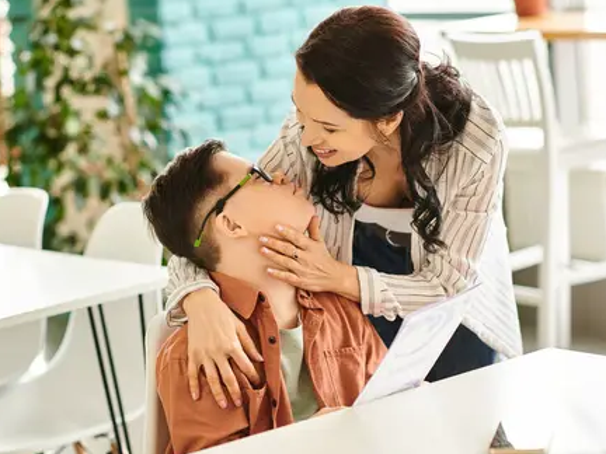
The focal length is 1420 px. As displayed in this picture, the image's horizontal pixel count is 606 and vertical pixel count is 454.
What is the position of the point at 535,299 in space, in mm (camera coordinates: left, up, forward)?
(-712, -222, 4345)

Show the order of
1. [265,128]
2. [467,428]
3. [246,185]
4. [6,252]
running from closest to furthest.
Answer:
1. [467,428]
2. [246,185]
3. [6,252]
4. [265,128]

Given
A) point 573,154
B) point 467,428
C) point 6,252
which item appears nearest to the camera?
point 467,428

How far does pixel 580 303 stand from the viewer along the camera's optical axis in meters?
4.97

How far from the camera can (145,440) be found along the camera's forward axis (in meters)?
2.02

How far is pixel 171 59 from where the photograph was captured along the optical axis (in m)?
4.90

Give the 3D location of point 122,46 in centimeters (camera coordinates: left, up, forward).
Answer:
(59, 59, 467)

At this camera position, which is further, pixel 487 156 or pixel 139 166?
pixel 139 166

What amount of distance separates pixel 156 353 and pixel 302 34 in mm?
3234

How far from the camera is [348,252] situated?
233cm

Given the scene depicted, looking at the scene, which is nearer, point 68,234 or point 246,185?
point 246,185

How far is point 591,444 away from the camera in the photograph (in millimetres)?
1682

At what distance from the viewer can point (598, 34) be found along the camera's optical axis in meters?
4.07

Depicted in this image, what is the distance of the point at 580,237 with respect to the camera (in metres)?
4.85

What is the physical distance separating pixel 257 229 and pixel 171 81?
279cm

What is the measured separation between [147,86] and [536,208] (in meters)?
1.36

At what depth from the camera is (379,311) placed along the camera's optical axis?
215 cm

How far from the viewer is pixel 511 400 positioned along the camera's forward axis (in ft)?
6.03

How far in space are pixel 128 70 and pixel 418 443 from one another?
3.18 meters

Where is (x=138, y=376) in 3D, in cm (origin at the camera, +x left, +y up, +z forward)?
(36, -33, 312)

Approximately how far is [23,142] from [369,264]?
286cm

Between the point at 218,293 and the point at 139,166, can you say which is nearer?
the point at 218,293

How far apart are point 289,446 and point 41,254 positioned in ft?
5.19
